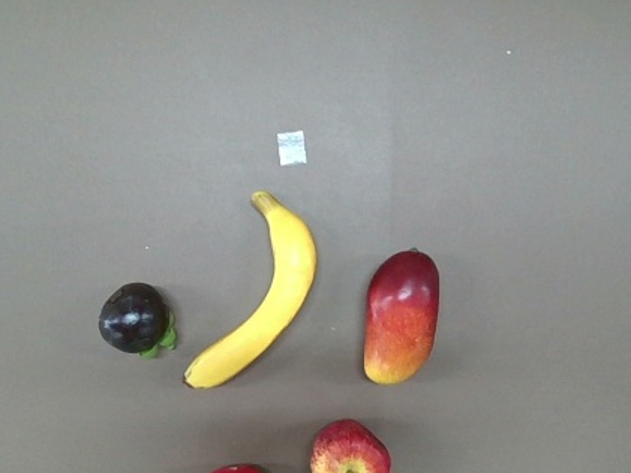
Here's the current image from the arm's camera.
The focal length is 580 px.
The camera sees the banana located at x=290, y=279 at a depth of 20.2 in.
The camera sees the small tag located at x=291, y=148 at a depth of 21.4 in.
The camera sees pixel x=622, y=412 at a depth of 21.7 in.
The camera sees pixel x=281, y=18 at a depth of 21.3 in.
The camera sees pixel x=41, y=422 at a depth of 21.3 in.
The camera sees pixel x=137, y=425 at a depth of 21.4 in.
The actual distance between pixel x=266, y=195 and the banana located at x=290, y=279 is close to 3.2 in.
